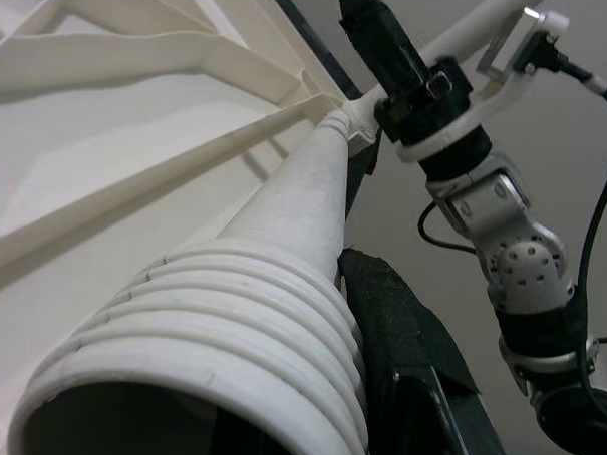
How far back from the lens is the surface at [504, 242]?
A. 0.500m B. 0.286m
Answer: B
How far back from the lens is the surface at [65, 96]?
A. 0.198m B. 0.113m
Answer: A
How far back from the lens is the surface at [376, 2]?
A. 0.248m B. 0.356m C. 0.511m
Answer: A
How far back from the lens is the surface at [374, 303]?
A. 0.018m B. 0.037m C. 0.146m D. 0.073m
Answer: D
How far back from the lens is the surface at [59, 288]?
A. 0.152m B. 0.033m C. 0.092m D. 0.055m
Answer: A
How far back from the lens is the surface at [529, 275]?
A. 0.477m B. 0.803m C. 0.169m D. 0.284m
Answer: D
